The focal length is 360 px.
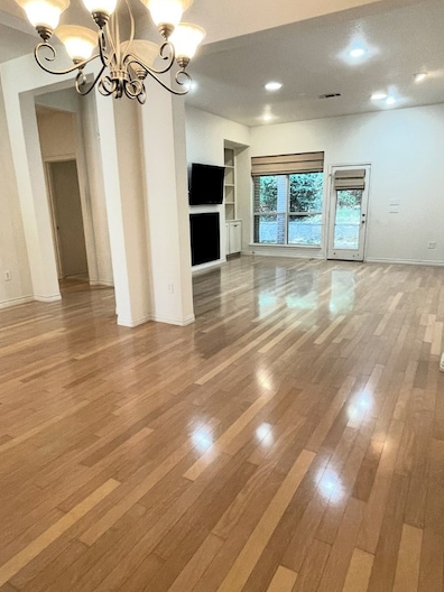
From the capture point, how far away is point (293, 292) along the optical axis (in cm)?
567

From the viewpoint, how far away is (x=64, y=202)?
7.10 m

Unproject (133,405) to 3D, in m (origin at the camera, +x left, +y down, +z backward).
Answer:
(0.62, 0.78, -2.53)

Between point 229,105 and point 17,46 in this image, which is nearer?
point 17,46

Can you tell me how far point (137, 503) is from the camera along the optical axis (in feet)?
5.53

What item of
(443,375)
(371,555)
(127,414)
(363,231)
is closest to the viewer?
(371,555)

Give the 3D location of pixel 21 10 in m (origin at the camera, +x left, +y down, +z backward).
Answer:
(1.55, -2.20, -2.84)

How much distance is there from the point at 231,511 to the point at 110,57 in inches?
101

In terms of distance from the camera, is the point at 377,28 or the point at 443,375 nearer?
the point at 443,375

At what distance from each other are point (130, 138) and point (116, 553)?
3722mm

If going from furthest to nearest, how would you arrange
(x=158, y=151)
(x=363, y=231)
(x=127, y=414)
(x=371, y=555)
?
1. (x=363, y=231)
2. (x=158, y=151)
3. (x=127, y=414)
4. (x=371, y=555)

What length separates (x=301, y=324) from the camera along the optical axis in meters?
4.14

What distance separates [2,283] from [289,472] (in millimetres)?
4901

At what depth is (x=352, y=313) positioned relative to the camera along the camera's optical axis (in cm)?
456

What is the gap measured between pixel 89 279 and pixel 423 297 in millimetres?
5611

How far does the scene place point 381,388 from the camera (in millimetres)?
2710

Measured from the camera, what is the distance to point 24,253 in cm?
535

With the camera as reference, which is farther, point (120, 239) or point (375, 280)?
point (375, 280)

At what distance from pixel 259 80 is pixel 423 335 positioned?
14.3 feet

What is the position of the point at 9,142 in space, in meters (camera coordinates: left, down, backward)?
(2.92, -2.09, -5.00)

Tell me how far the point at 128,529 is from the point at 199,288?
187 inches

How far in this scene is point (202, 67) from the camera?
4.95 meters

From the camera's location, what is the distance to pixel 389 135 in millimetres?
7574
